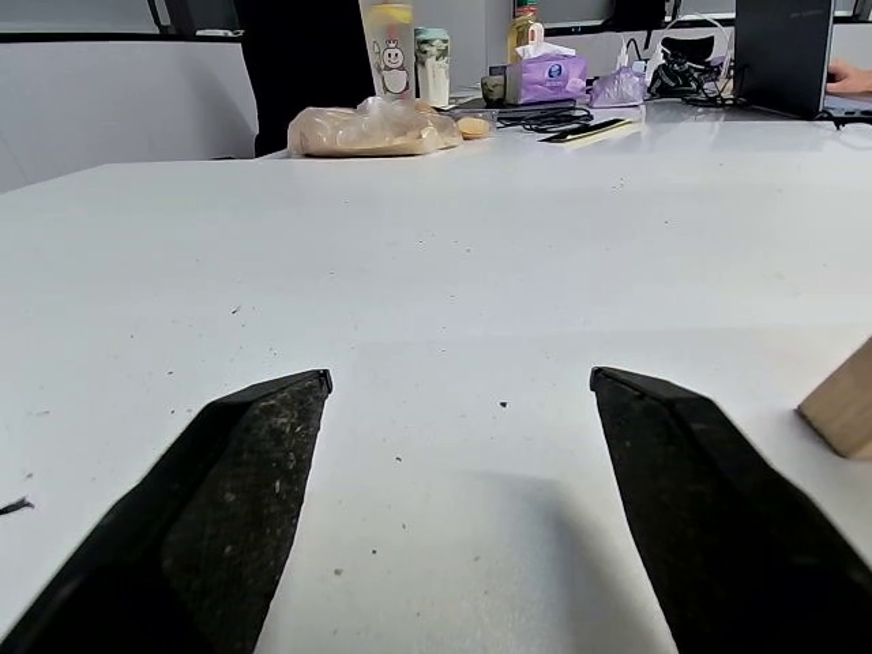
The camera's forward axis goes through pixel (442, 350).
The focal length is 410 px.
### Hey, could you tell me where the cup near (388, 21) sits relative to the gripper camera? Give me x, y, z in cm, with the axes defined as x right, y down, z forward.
[-7.9, -45.4, 56.6]

